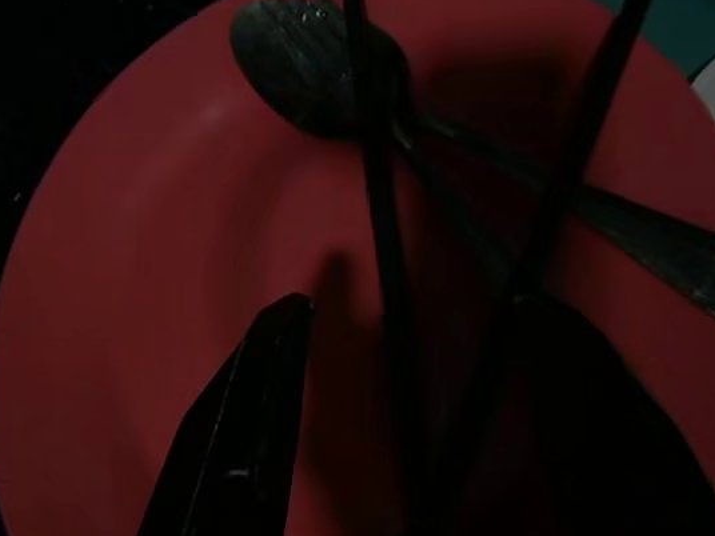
[INFO] line length the surface at (691, 386) to the surface at (388, 463): 7.0 centimeters
[INFO] the surface at (691, 386) depth (from camera): 11.0 centimeters
[INFO] distance camera to the surface at (247, 236): 17.2 centimeters
[INFO] range to the surface at (388, 463): 13.4 centimeters
[INFO] farther from camera (the surface at (307, 79) vs the surface at (122, 3)): the surface at (122, 3)
[INFO] camera range to the surface at (530, 24): 15.0 centimeters
[INFO] the surface at (190, 242) observed depth: 17.8 centimeters
